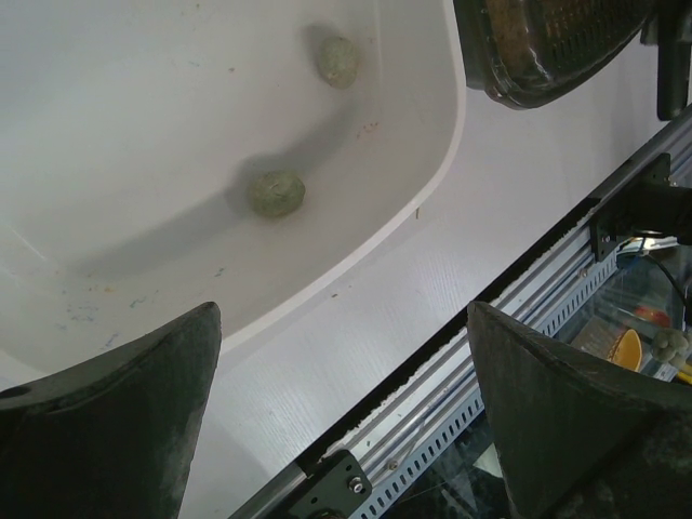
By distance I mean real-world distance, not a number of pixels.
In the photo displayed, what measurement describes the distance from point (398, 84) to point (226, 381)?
23.8cm

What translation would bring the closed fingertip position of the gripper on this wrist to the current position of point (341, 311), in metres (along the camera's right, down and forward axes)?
(-0.004, 0.024, 0.195)

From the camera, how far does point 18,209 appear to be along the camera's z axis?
20.9 centimetres

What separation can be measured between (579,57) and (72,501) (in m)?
0.387

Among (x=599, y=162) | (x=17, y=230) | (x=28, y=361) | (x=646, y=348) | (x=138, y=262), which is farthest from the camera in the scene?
(x=646, y=348)

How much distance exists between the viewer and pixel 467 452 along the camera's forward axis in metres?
0.505

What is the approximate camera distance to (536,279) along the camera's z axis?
0.502 meters

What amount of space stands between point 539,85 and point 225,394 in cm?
31.8

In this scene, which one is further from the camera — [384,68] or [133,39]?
[384,68]

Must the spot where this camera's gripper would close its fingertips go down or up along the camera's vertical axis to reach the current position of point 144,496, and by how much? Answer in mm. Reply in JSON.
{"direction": "down", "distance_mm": 35}

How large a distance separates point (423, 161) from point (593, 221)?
37.6 cm

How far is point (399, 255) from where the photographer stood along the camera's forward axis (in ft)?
1.200

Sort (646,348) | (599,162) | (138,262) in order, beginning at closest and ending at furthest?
(138,262), (599,162), (646,348)

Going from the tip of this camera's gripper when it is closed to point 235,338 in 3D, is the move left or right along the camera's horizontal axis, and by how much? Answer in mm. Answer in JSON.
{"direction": "left", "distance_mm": 55}

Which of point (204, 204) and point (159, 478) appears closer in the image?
point (159, 478)

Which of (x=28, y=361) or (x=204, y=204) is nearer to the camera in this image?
(x=28, y=361)

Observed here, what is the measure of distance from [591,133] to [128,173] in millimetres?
495

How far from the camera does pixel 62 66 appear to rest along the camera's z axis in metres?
0.204

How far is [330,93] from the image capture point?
287mm

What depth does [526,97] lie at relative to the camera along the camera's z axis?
1.002ft

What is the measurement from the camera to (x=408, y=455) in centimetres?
44.5

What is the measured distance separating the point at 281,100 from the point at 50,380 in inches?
8.93

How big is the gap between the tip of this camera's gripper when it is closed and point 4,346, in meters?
0.130

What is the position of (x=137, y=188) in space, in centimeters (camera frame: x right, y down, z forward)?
(-12.0, -4.1, 23.7)

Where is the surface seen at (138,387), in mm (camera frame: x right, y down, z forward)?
(-46, 28, 91)

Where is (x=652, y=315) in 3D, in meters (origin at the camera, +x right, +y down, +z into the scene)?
(0.521, 0.094, 0.715)

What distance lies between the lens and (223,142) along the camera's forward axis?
0.257 metres
